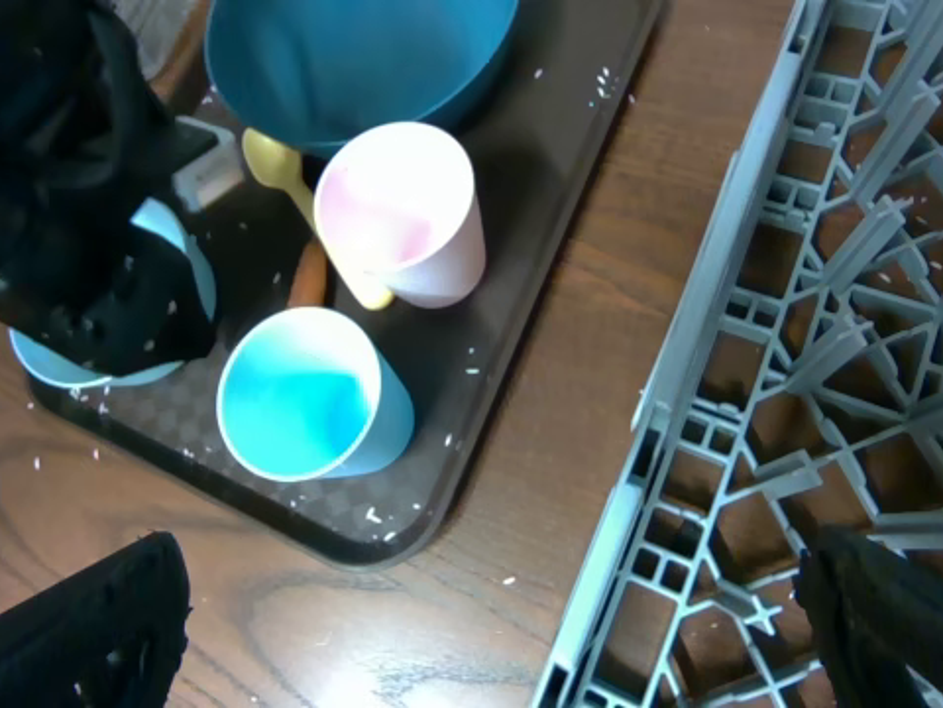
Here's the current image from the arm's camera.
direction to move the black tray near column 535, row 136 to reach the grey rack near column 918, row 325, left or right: right
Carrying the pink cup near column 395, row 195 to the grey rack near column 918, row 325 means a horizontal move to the right in the frame.
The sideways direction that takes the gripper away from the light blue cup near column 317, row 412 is right.
